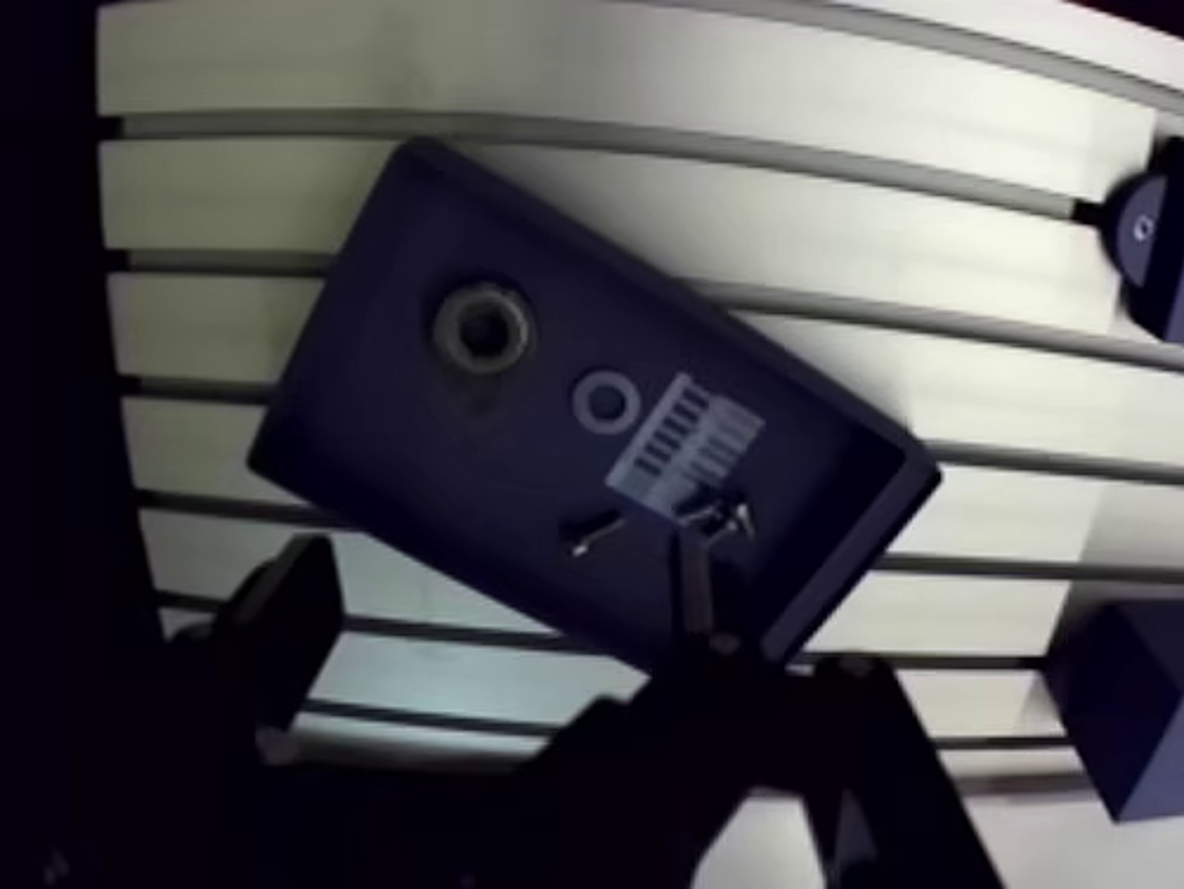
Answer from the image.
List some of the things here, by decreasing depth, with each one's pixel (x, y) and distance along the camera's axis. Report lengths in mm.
1. dark blue tray: [497, 393], 310 mm
2. metal ring: [601, 379], 306 mm
3. metal ring: [483, 327], 297 mm

